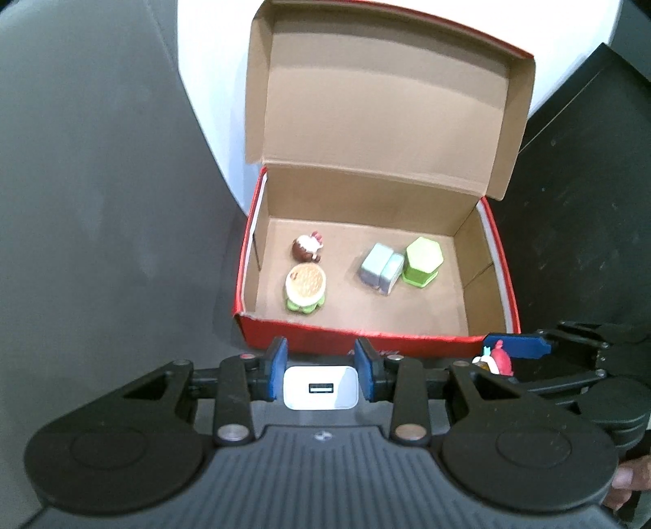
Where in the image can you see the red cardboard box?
(368, 332)

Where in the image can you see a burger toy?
(306, 287)

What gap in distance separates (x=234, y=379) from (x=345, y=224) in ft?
1.324

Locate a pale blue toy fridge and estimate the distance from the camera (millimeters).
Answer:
(381,268), 394 millimeters

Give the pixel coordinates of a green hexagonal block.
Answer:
(421, 262)

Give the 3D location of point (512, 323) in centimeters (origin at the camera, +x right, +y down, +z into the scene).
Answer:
(21.0, 5.6, 29.2)

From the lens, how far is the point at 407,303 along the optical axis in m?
0.423

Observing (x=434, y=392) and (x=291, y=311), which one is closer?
(x=434, y=392)

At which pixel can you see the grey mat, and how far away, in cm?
(109, 204), 19.2 cm

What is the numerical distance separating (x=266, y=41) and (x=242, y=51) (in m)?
0.077

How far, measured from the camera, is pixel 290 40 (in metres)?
0.294

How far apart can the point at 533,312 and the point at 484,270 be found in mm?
91

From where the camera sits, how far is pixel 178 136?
0.255 metres

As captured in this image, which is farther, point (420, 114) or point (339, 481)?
point (420, 114)

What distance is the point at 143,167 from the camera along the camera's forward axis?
8.66 inches

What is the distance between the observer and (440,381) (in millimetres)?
93

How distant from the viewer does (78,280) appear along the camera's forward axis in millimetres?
173

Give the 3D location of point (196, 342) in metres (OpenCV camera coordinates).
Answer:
(-0.155, 0.081, 0.334)

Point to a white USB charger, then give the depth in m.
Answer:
(321,386), 0.141 m

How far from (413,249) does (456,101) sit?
0.681ft

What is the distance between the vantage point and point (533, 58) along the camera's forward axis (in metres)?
0.225

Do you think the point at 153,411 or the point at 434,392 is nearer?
the point at 153,411

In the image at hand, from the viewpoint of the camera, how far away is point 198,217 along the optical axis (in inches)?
12.53
